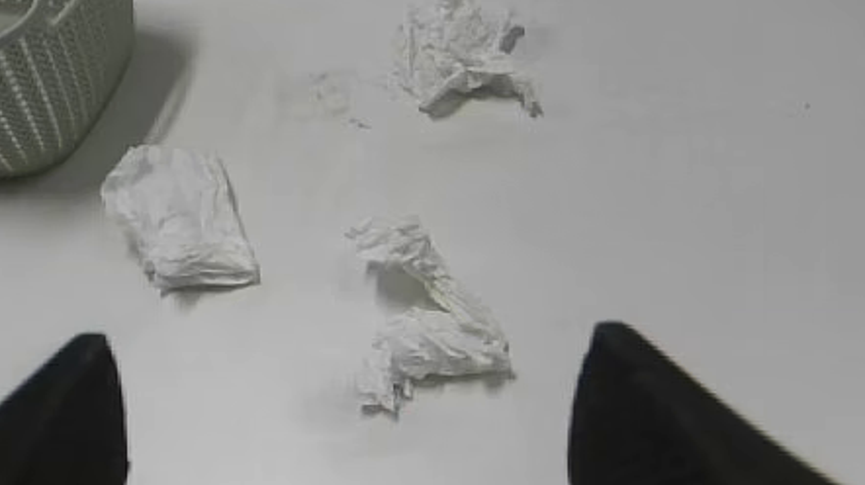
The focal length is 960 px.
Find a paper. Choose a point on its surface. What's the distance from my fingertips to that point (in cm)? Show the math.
Where the fingertips would meet: at (351, 408), depth ≈ 12.1 cm
Paper: at (171, 198), depth ≈ 42.2 cm
Forward = object depth − fingertip depth = 42.2 − 12.1 = 30.1 cm
Right of the fingertips ≈ -8.2 cm
Down from the fingertips ≈ -2.9 cm
Straight-line distance = √(forward² + right² + down²) = √(30.1² + (-8.2)² + (-2.9)²) = 31.3 cm
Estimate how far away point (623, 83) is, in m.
0.47
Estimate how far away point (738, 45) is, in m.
0.47
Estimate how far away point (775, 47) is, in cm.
47.0
